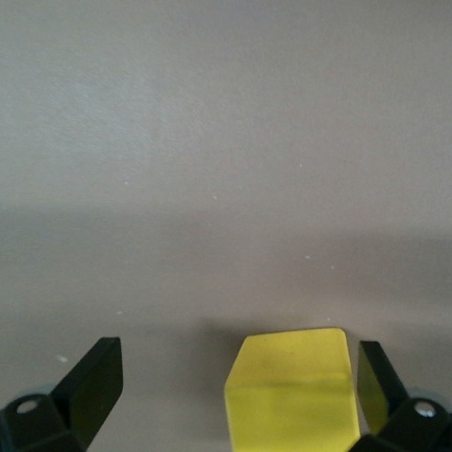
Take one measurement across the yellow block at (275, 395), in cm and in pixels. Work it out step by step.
Physical size ≈ 4.8 cm
Edge pixels: (225, 401), (356, 387)
Size in pixels = sqrt((356 - 225)^2 + (401 - 387)^2) = 132 px
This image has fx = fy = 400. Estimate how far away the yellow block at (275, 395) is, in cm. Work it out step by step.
Distance from the camera = focal length * physical size / size in pixels = 400 * 4.8 / 132 = 14.5 cm
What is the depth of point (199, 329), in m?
0.202
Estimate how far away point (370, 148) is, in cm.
18.6
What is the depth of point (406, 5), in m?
0.180
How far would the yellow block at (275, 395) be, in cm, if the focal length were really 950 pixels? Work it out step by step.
Distance from the camera = focal length * physical size / size in pixels = 950 * 4.8 / 132 = 34.5 cm
